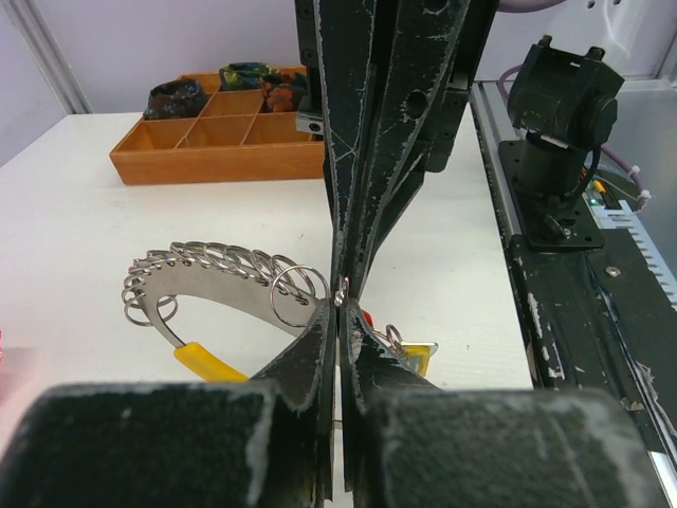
Prompt: I'd like the distance from the camera to point x=636, y=139.
A: 39 inches B: 74 inches C: 11 inches D: 20 inches
Response: D

Prompt: Quick check: how far is point x=460, y=333 from point x=188, y=49?
A: 25 inches B: 99 inches C: 50 inches
Response: A

Prompt: Find the depth of point x=216, y=273.
A: 9 inches B: 4 inches C: 6 inches D: 3 inches
Response: C

Prompt: If I'm looking through this camera, how far away is point x=188, y=49?
A: 27 inches B: 9 inches C: 16 inches
Response: A

Prompt: From the viewpoint of this shot, is point x=328, y=71 under 11 inches away?
A: Yes B: No
Response: A

Prompt: Find the distance between point x=460, y=333 and the camera.
A: 24 inches B: 42 inches C: 76 inches D: 13 inches
Response: D

Prompt: Of the two, point x=507, y=132 and point x=199, y=349, which is closest to the camera?
A: point x=199, y=349 B: point x=507, y=132
Response: A

